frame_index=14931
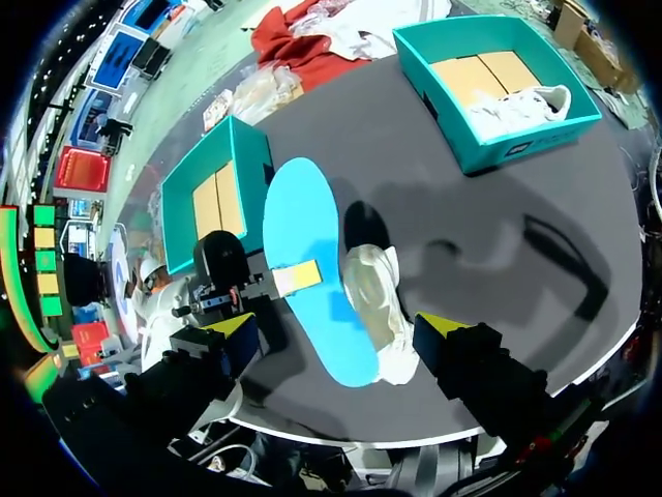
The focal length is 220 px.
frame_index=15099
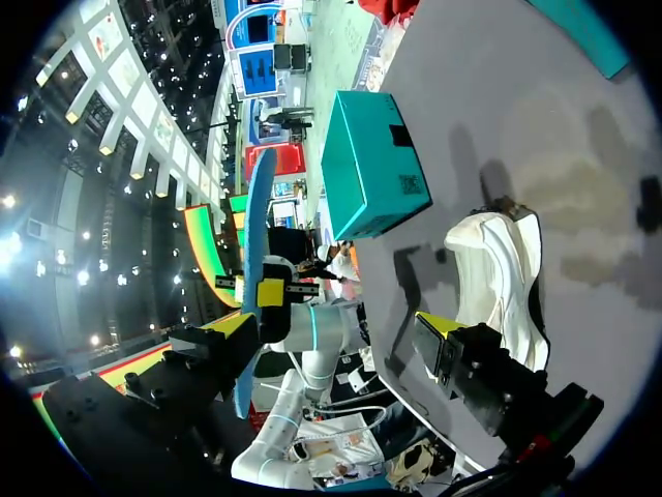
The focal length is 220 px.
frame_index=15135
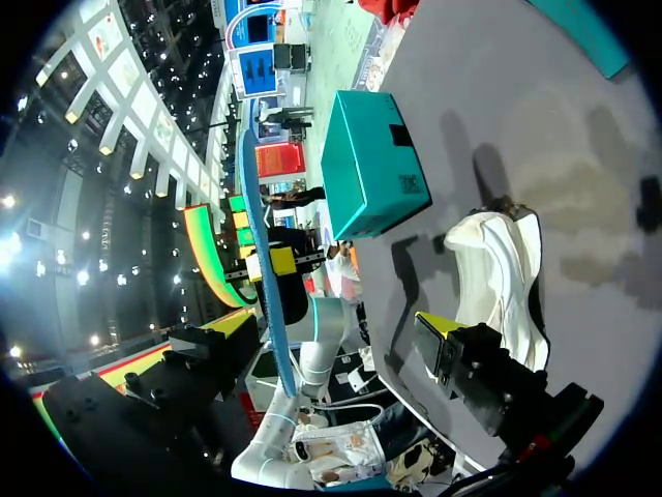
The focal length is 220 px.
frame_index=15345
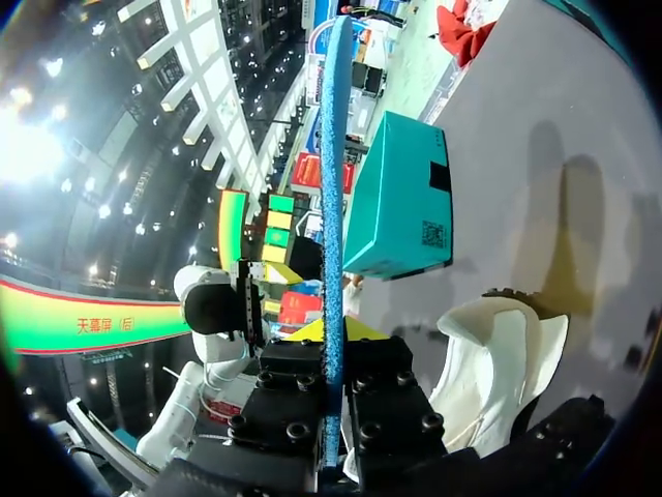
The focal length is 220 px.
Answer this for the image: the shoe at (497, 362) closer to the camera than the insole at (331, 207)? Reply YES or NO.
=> NO
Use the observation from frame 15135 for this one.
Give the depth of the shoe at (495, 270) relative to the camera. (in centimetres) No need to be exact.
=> 17 centimetres
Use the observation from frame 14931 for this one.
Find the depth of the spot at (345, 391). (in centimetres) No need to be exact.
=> 44 centimetres
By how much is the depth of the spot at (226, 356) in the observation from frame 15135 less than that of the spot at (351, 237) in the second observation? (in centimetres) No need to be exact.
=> 61 centimetres
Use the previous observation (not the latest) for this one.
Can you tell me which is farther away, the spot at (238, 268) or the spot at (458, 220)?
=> The spot at (458, 220)
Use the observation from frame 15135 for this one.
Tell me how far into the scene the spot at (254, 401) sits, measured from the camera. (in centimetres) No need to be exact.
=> 391 centimetres
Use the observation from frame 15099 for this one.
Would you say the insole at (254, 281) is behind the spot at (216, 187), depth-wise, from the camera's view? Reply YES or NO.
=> NO
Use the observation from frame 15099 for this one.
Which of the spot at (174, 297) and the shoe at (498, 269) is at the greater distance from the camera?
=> The spot at (174, 297)
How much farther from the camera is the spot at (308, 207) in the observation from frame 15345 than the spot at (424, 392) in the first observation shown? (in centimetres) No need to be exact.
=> 808 centimetres
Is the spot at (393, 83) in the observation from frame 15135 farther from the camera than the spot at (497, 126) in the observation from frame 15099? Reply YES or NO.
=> YES
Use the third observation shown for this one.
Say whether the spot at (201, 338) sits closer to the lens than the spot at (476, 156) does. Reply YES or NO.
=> YES
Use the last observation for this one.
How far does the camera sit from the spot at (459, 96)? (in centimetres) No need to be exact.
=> 33 centimetres
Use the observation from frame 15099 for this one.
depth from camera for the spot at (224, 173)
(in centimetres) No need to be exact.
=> 794 centimetres
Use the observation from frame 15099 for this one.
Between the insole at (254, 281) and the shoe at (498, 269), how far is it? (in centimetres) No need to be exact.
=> 22 centimetres
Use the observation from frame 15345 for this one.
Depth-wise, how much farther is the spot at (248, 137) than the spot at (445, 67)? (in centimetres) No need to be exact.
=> 587 centimetres
